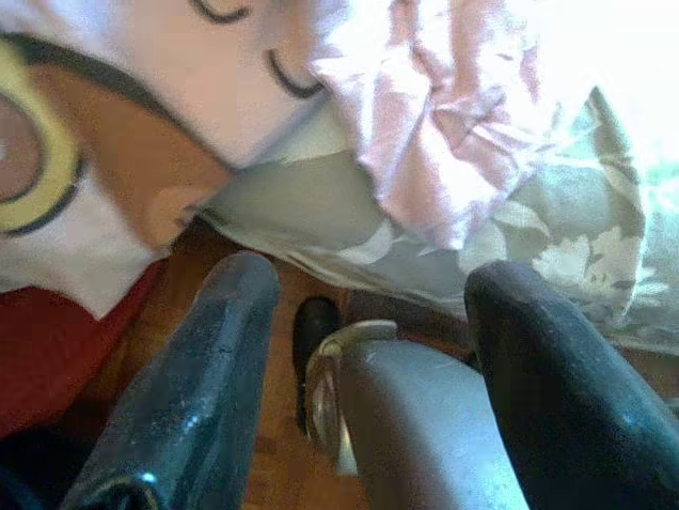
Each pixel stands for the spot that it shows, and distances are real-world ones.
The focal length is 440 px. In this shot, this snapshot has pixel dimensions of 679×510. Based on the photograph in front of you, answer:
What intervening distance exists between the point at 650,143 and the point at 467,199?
0.11m

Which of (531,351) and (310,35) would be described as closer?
(531,351)

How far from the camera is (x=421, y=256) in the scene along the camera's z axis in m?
0.26

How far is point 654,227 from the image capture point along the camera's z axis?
246 millimetres

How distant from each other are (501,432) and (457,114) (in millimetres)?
159

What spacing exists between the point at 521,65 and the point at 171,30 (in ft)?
0.51

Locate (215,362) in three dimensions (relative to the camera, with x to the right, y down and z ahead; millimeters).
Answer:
(-18, 16, 62)

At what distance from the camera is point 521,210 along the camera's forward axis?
0.24m

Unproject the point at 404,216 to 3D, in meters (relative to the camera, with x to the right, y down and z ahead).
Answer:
(0.034, -0.020, 0.229)

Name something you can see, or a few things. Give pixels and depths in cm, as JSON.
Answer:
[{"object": "wooden floor", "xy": [278, 448], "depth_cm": 63.7}]

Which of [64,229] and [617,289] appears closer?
[64,229]

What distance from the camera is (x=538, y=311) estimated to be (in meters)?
0.07

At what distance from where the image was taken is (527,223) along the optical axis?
0.25 meters

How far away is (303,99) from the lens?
192 millimetres

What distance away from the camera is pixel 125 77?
0.581 feet

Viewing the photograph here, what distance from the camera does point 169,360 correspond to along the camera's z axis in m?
0.06

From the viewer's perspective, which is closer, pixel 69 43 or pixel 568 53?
pixel 69 43

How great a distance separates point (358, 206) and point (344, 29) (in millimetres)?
94
